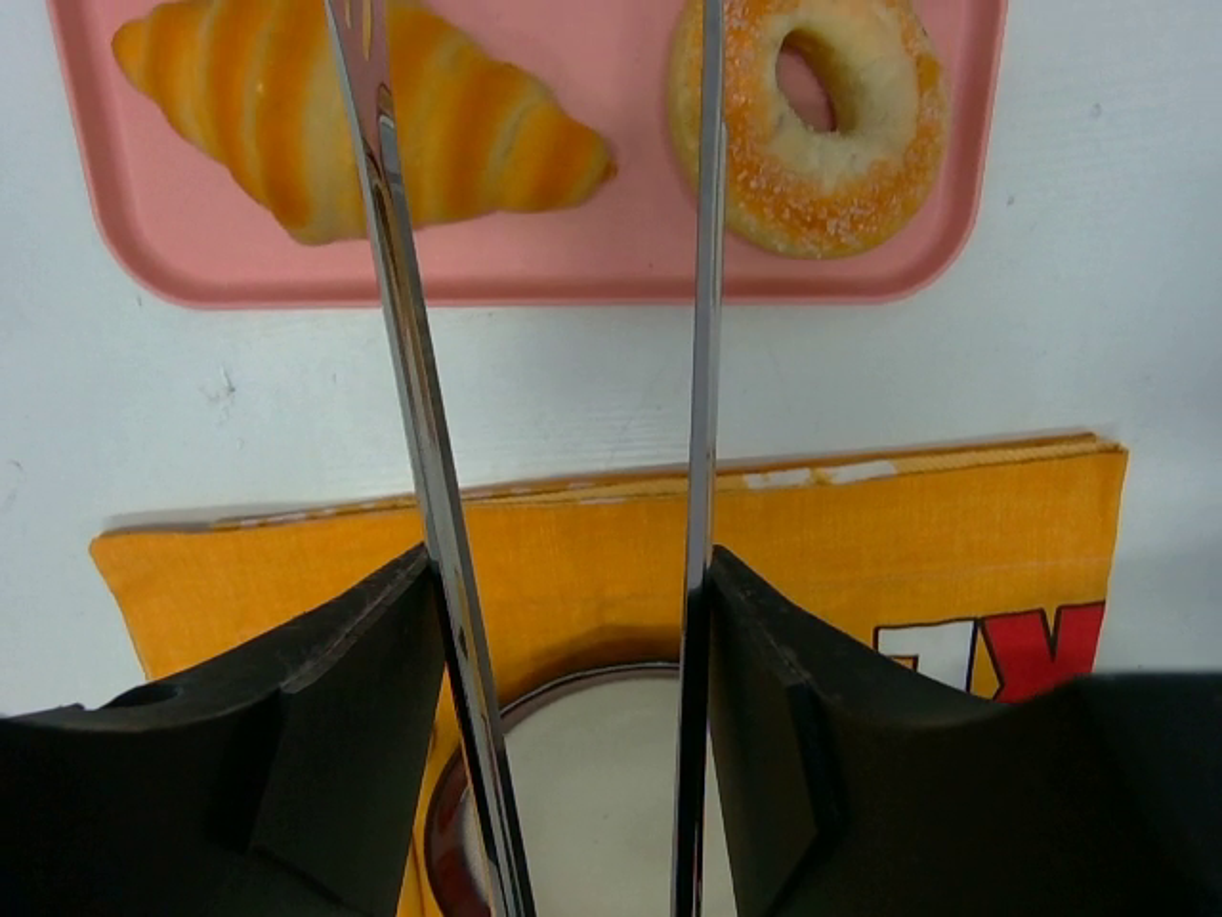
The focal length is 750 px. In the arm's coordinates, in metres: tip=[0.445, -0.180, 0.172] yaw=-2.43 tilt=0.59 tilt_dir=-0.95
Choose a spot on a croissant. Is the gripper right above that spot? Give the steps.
Croissant: pixel (461, 125)
Where the gripper would land: (567, 405)
Offset right in the picture ≈ -0.030 m
Offset up in the picture ≈ 0.093 m
Picture right, in the arm's axes = (cos(yaw), sin(yaw)) = (cos(-2.43), sin(-2.43)) = (-0.757, -0.653)
Picture up, in the arm's axes = (-sin(yaw), cos(yaw)) = (0.653, -0.757)
Move = offset right × picture right + offset up × picture up = -0.030 × (-0.757, -0.653) + 0.093 × (0.653, -0.757) = (0.083, -0.051) m
New position = tip + move = (0.445, -0.180) + (0.083, -0.051) = (0.528, -0.231) m
Length of the move = √(0.083² + (-0.051)²) = 0.097 m
Lined up (within 0.02 m)? 0.097 ≥ 0.02, so no
